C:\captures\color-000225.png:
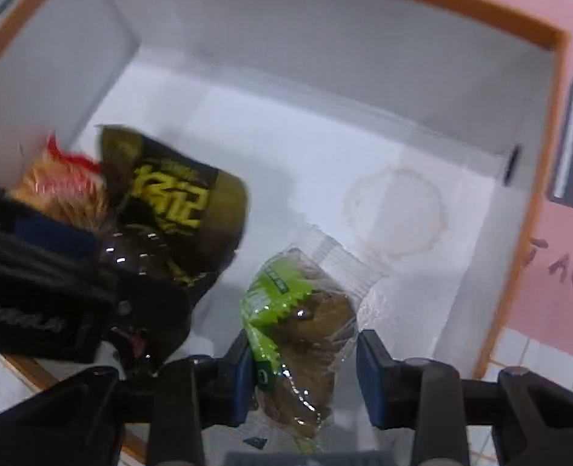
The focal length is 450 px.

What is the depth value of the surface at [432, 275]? 24 cm
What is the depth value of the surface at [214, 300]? 25 cm
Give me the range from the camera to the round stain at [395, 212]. 25 cm
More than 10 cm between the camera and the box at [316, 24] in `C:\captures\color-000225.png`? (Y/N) Y
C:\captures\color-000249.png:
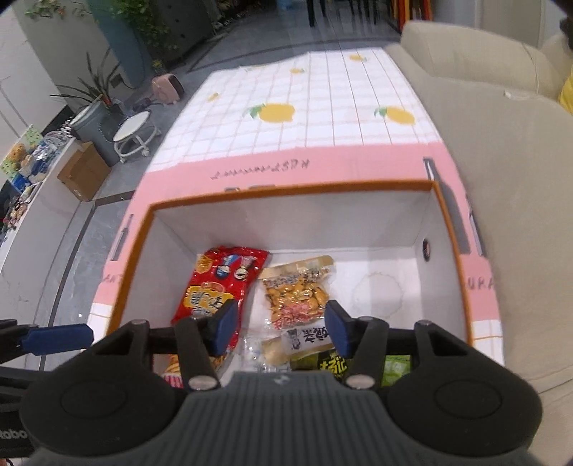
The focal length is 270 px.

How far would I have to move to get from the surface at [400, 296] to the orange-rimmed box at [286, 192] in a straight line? 16 cm
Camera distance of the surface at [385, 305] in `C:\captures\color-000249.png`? 27 cm
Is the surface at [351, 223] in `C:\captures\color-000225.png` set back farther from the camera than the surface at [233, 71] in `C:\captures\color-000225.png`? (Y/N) N
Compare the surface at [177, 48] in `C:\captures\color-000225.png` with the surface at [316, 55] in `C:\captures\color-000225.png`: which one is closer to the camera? the surface at [316, 55] in `C:\captures\color-000225.png`
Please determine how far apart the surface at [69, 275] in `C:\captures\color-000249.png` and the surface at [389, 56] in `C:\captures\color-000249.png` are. 158 cm
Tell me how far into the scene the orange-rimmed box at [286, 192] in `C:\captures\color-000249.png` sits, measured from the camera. 24 cm
